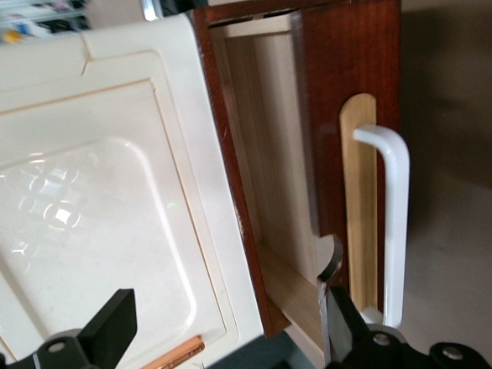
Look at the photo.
Operator: Tell me if the tool tip is pointed at the wood strip at (358, 112) with no more than 50 mm of miss.
Robot: no
Operator: Should the TCP slide left or right to align with the white handle at (386, 140)? Reply in plain English.
Robot: The white handle at (386, 140) lies to the gripper's right.
Operator: How far in front of the tool tip does the white handle at (386, 140) sit along the tool axis, ignoring sideways offset? Measure in millimeters. A rough figure will do. Reply in plain English.
Robot: Depth-wise, along the approach, the white handle at (386, 140) lies in front of the fingers by 37 mm.
